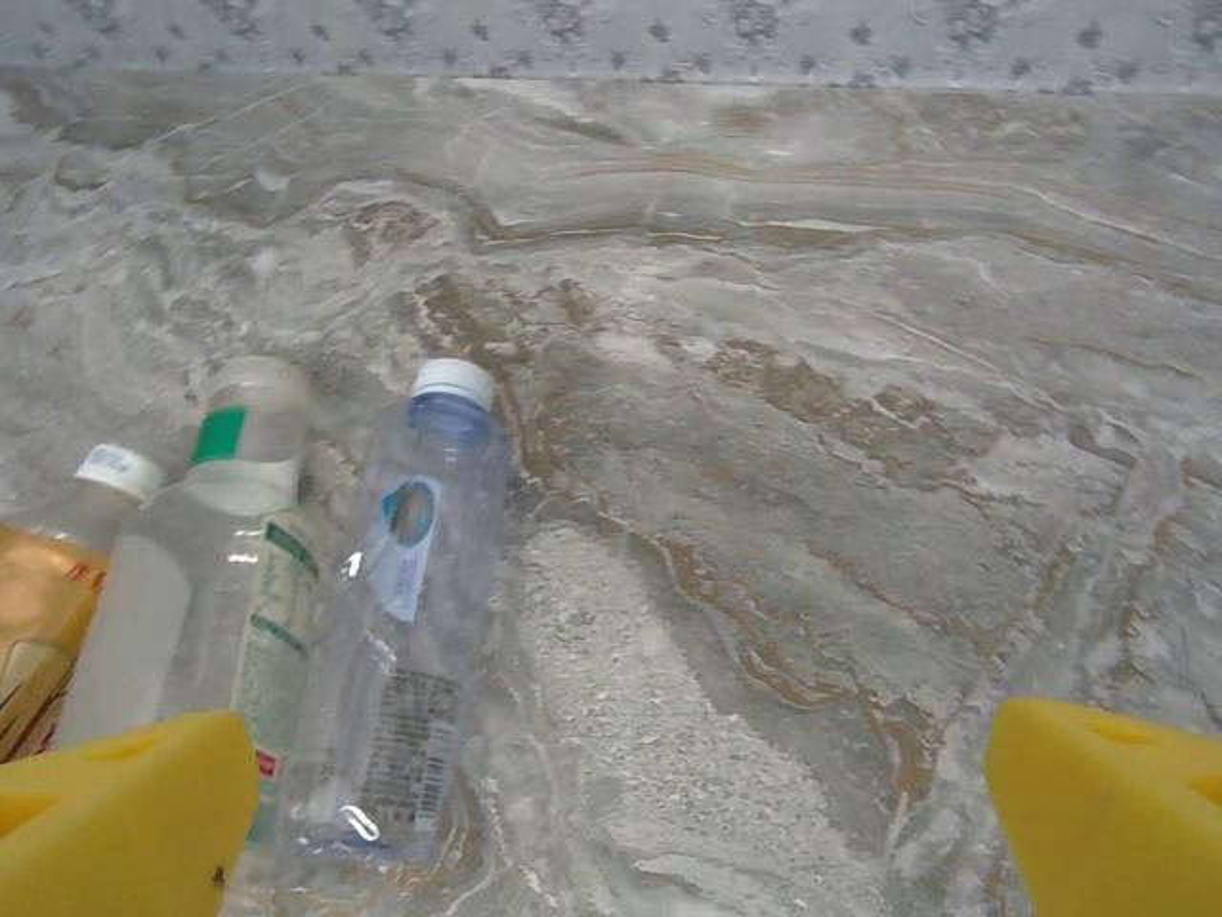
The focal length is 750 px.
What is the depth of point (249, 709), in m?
0.230
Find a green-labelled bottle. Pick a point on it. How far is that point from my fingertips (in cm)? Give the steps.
Where the fingertips would meet: at (622, 741), depth ≈ 9.3 cm
Green-labelled bottle: at (212, 595), depth ≈ 24.6 cm
Ahead = object depth − fingertip depth = 24.6 − 9.3 = 15.3 cm
Right of the fingertips ≈ -13.4 cm
Down from the fingertips ≈ 1.0 cm
Distance = √(ahead² + right² + down²) = √(15.3² + (-13.4)² + 1.0²) = 20.4 cm
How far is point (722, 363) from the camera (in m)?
0.332
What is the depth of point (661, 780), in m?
0.251
